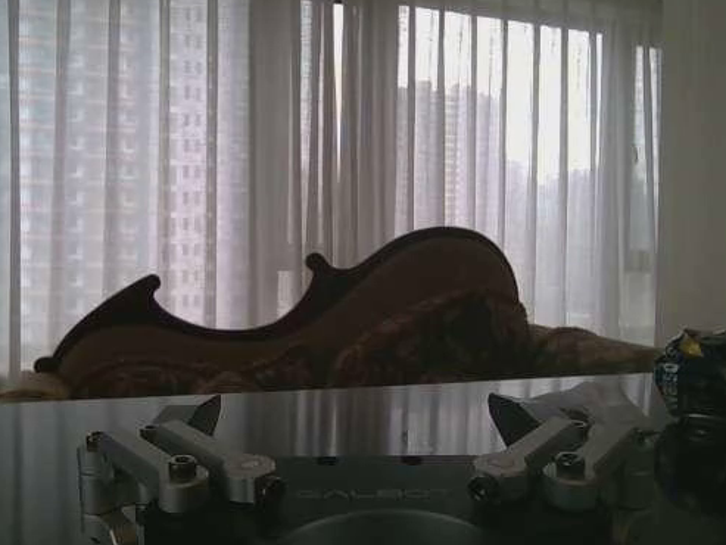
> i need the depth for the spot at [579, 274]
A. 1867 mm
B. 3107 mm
B.
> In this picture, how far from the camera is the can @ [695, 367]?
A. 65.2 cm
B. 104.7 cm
A.
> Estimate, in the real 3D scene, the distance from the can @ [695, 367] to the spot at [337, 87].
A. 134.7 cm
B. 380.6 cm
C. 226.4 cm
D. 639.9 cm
C.
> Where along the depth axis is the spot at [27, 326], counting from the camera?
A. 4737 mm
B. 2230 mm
B.
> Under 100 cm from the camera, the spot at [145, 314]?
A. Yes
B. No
B.
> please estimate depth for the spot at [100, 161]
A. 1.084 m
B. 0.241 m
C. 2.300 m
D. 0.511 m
C.
